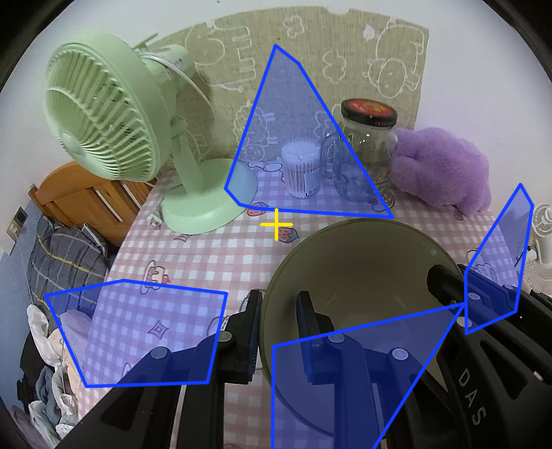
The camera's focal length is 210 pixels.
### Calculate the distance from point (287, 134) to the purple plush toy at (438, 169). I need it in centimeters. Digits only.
26.1

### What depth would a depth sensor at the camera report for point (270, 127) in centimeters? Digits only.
33.0

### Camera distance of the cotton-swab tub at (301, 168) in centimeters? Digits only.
27.2

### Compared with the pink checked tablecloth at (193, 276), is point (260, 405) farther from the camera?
no

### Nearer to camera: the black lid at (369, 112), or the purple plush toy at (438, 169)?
black lid

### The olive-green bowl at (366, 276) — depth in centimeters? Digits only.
14.6

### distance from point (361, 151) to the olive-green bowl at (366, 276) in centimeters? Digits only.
16.8

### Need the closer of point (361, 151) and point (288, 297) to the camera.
point (288, 297)

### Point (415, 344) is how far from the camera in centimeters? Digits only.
11.9

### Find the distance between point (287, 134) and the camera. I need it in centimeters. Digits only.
33.9

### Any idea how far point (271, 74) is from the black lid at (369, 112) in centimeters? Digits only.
16.4

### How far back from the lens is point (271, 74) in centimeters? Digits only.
24.9

